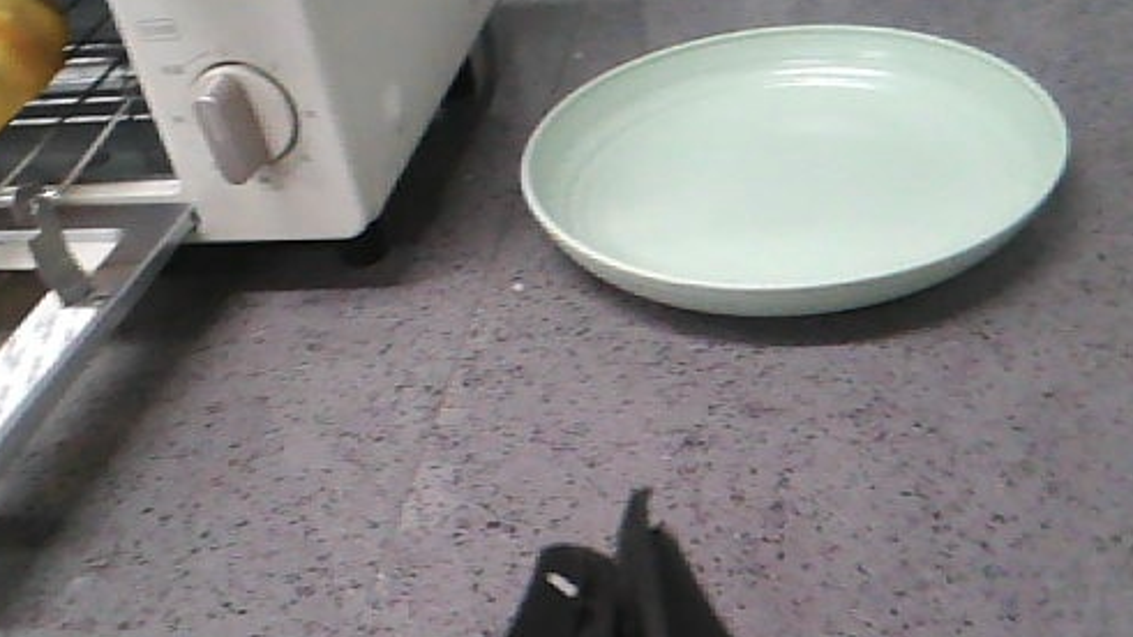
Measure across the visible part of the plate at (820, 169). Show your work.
True size: about 19.1 cm
Opposite edges: (522, 184), (1066, 157)
Size in the image = sqrt((1066 - 522)^2 + (184 - 157)^2) = 545 px
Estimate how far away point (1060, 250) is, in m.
0.392
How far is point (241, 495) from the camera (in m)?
0.345
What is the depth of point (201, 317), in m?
0.427
